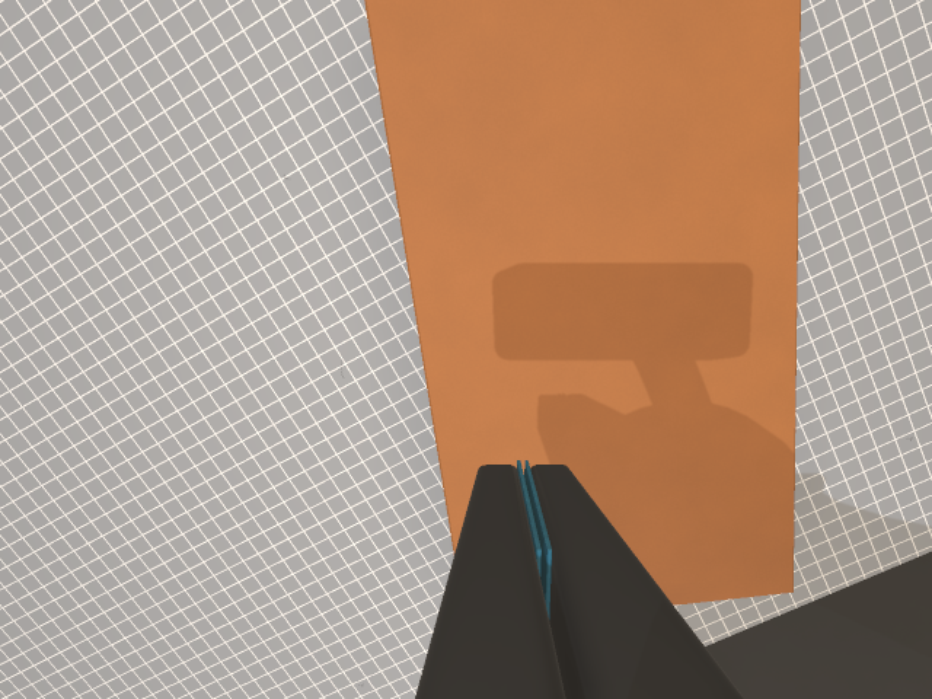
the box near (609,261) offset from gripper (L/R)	1.7 inches to the right
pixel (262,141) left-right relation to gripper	left
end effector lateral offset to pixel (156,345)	5.9 inches to the left
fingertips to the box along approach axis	4.2 inches
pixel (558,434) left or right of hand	right
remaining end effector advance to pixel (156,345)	5.6 inches
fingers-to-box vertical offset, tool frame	1.3 inches up
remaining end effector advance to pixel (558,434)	4.2 inches
